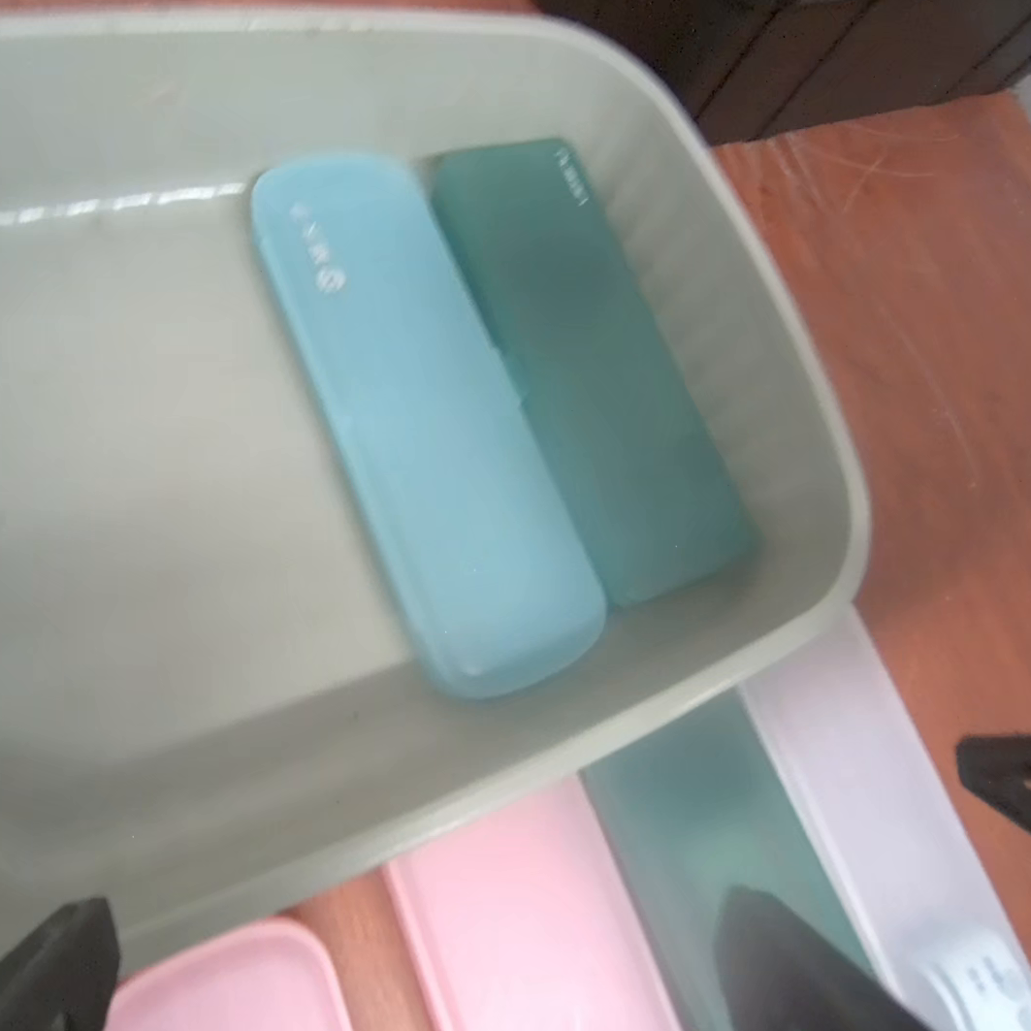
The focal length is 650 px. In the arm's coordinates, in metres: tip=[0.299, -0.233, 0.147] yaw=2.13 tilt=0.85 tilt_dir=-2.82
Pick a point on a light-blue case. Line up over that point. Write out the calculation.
Light-blue case: pixel (478, 546)
Spot straight below the gripper: (351, 871)
Offset right in the picture ≈ 0.051 m
Offset up in the picture ≈ 0.096 m
Picture right, in the arm's axes = (cos(yaw), sin(yaw)) = (cos(2.13), sin(2.13)) = (-0.531, 0.848)
Picture up, in the arm's axes = (-sin(yaw), cos(yaw)) = (-0.848, -0.531)
Move = offset right × picture right + offset up × picture up = 0.051 × (-0.531, 0.848) + 0.096 × (-0.848, -0.531) = (-0.108, -0.008) m
Goal = tip + move = (0.299, -0.233) + (-0.108, -0.008) = (0.191, -0.241) m
Length of the move = √((-0.108)² + (-0.008)²) = 0.108 m
Already lined up (within 0.02 m)? 0.108 ≥ 0.02, so no
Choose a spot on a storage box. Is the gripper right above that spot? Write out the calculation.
Storage box: pixel (19, 663)
Spot straight below the gripper: (351, 871)
Offset right in the picture ≈ -0.096 m
Offset up in the picture ≈ 0.052 m
Picture right, in the arm's axes = (cos(yaw), sin(yaw)) = (cos(2.13), sin(2.13)) = (-0.531, 0.848)
Picture up, in the arm's axes = (-sin(yaw), cos(yaw)) = (-0.848, -0.531)
Move = offset right × picture right + offset up × picture up = -0.096 × (-0.531, 0.848) + 0.052 × (-0.848, -0.531) = (0.007, -0.109) m
Goal = tip + move = (0.299, -0.233) + (0.007, -0.109) = (0.306, -0.342) m
Length of the move = √(0.007² + (-0.109)²) = 0.109 m
Lined up (within 0.02 m)? 0.109 ≥ 0.02, so no
